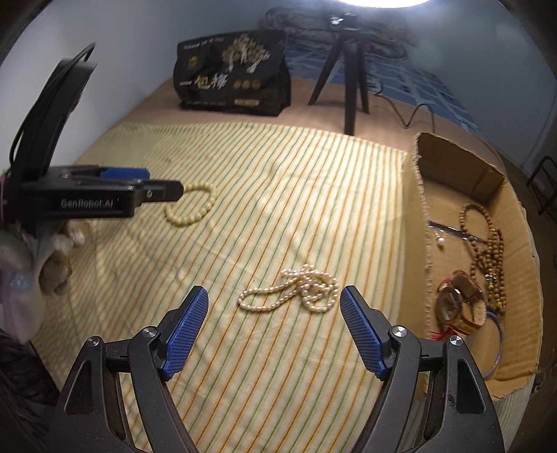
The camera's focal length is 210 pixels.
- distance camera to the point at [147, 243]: 19.8 centimetres
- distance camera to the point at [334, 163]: 24.3 centimetres
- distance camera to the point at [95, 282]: 17.5 centimetres
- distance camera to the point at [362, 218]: 19.9 centimetres
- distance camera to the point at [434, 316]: 13.6 centimetres
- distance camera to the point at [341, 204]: 20.9 centimetres
